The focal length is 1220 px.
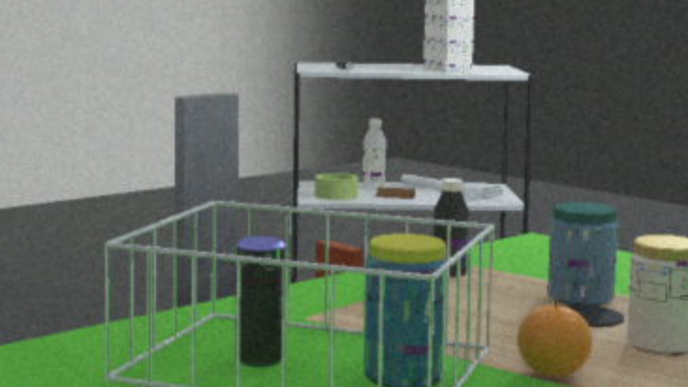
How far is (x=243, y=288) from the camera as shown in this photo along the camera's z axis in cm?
131.4

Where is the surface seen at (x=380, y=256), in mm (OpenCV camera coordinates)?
(37, 64, 1250)

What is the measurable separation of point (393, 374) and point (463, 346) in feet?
0.564

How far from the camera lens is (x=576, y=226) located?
62.18 inches

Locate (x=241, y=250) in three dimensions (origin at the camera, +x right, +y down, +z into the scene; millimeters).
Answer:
(-110, 62, 1309)

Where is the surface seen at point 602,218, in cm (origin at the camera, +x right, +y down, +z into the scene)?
(33.3, 3.3, 157.8)

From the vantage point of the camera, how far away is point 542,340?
128.4 cm

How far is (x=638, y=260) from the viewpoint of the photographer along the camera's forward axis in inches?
55.03

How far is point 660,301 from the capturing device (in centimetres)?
138.2

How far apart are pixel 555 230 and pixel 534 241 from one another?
0.387m

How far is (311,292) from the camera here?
5.392 feet

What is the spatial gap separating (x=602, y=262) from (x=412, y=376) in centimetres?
43.3

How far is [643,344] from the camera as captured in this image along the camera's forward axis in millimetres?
1401

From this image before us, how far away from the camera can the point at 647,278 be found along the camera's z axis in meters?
1.387

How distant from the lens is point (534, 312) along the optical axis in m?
1.311
